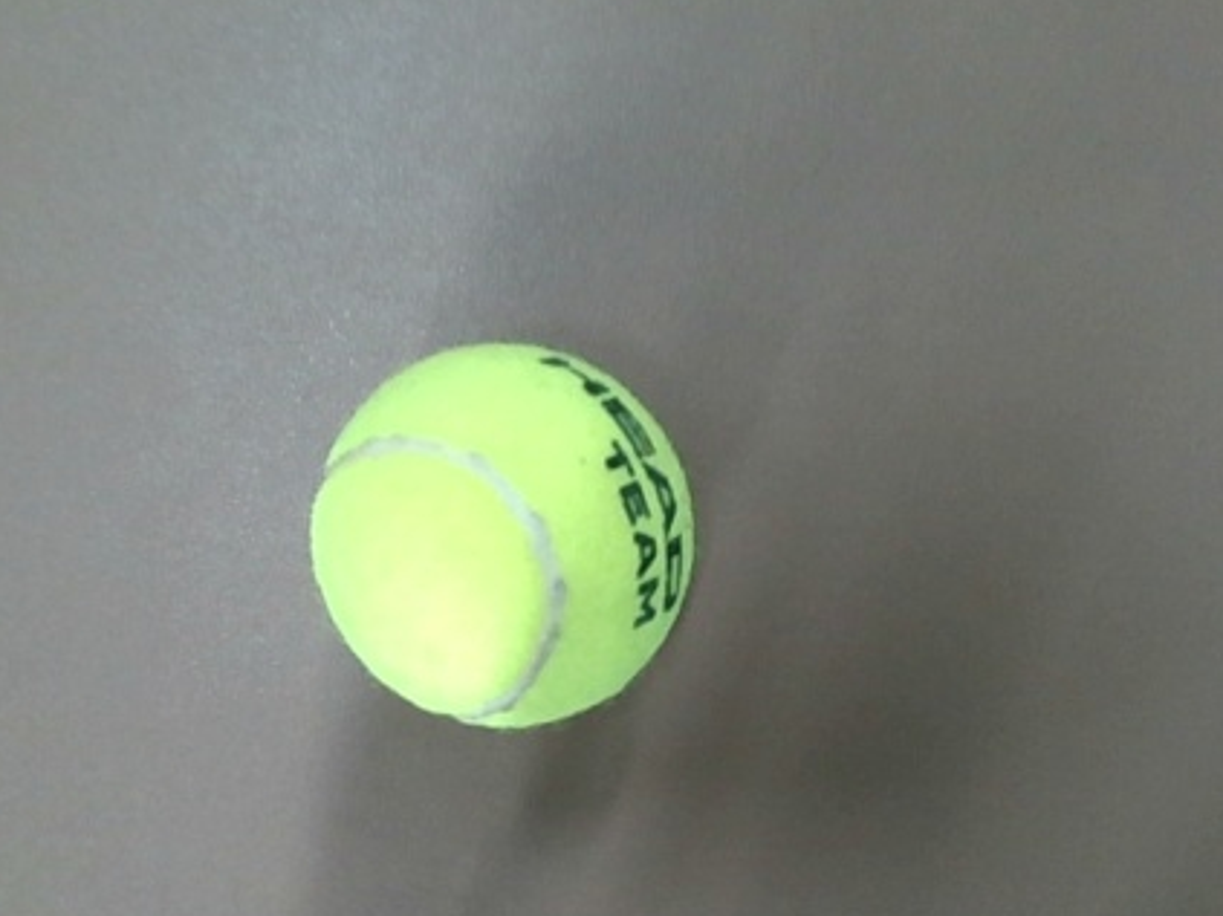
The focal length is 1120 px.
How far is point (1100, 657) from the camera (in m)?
0.223
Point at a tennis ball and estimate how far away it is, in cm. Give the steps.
Pixel: (501, 507)
Edges: (444, 713), (564, 354)
Size in pixels = √((564 - 444)² + (713 - 354)²) = 379 px
Physical size ≈ 6.4 cm
Depth = focal length × physical size / size in pixels = 1120 × 6.4 / 379 = 18.9 cm
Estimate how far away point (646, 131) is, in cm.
21.3
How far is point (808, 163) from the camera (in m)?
0.212
